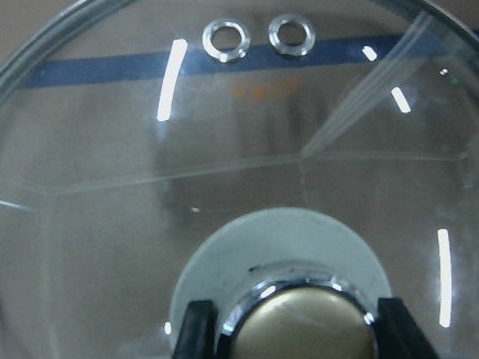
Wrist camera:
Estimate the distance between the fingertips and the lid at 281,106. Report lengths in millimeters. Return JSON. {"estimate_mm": 86}
